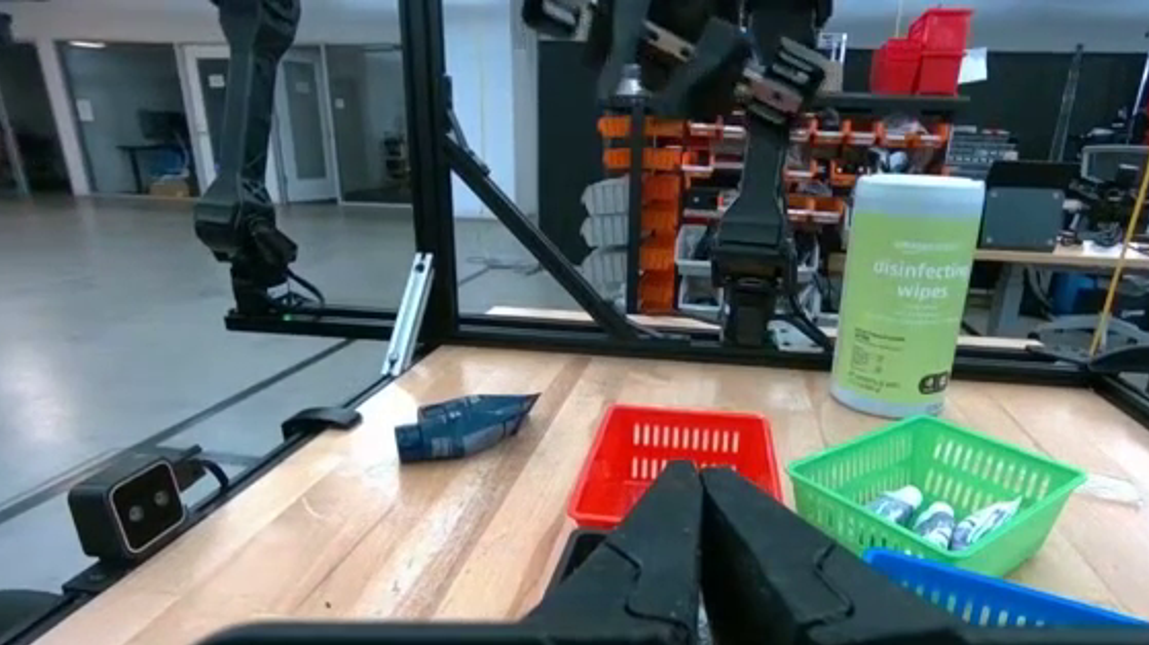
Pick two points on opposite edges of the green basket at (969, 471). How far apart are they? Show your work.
Physical size: about 16.2 cm
Opposite edges: (787, 470), (1060, 511)
Size in the image = sqrt((1060 - 787)^2 + (511 - 470)^2) = 276 px
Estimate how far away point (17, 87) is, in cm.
452.3
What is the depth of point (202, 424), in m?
2.62
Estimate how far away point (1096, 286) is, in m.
3.49
